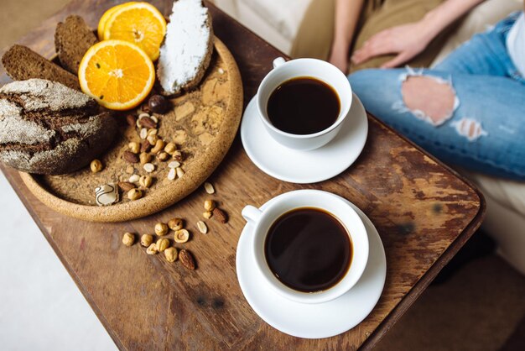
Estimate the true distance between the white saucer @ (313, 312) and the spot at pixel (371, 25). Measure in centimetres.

50.5

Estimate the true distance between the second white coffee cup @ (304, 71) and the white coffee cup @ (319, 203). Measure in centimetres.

16.1

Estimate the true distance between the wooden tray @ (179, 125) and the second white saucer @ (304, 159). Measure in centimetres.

16.1

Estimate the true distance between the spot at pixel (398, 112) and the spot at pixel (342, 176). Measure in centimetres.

18.4

